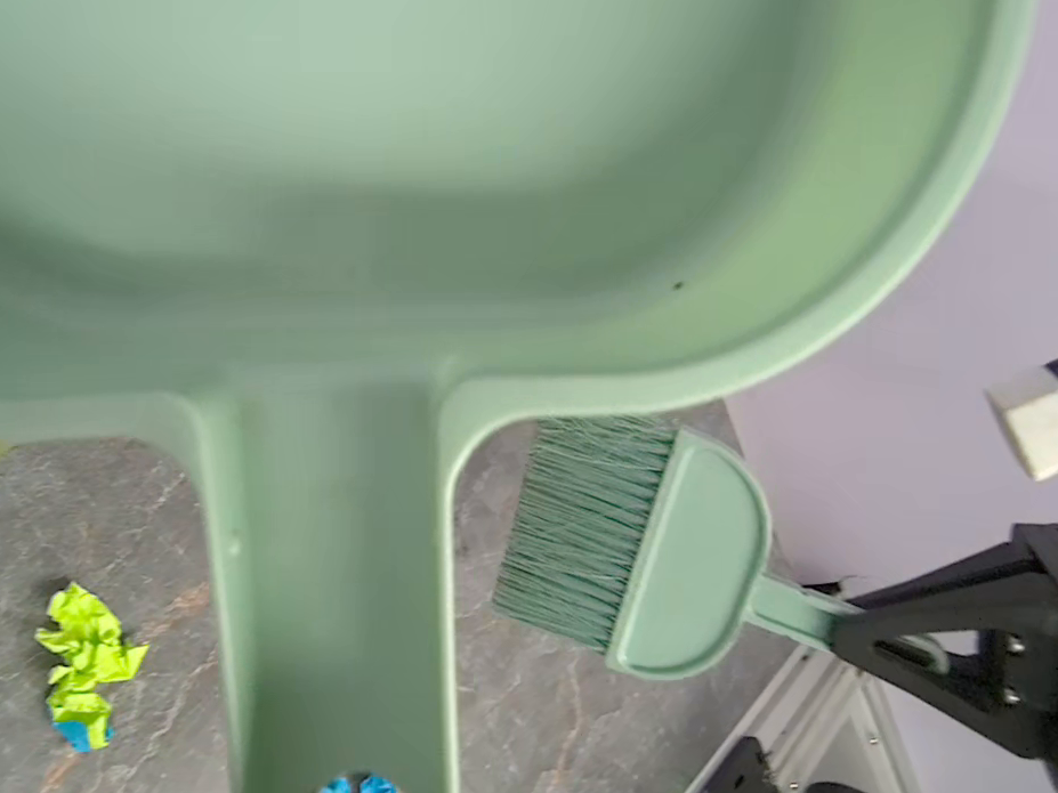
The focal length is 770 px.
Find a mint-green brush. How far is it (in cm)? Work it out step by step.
Location: (637, 552)
Opposite edges: (520, 499), (834, 618)
Apparent size = √((834 − 520)² + (618 − 499)²) = 336 px
Real size ≈ 14.5 cm
Depth = focal length × real size ÷ apparent size = 770 × 14.5 ÷ 336 = 33.2 cm
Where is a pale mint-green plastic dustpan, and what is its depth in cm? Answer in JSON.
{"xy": [295, 129], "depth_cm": 9.7}
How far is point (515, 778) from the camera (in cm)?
50.0
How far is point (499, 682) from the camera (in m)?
0.507
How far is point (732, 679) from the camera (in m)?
0.656
